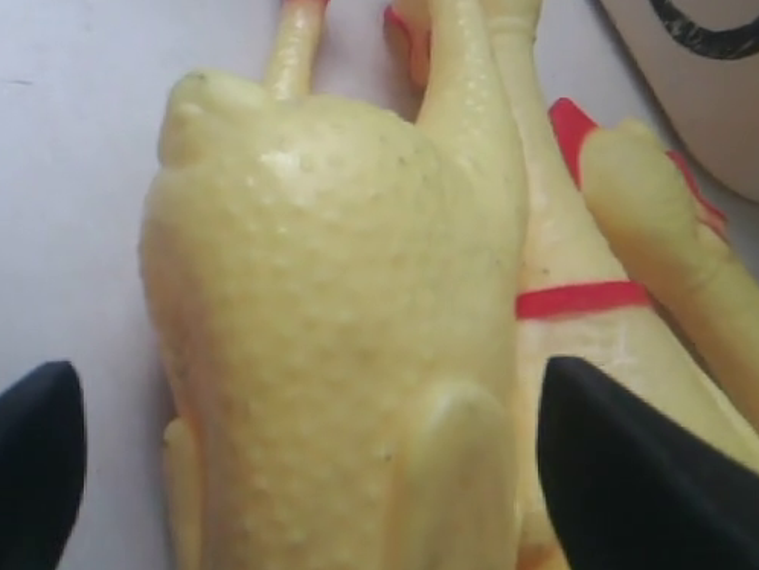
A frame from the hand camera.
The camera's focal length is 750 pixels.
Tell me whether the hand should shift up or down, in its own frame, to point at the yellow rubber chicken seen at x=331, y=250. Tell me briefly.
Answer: It's up.
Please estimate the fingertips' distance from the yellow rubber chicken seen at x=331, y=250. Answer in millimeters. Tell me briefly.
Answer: Estimated at 26 mm.
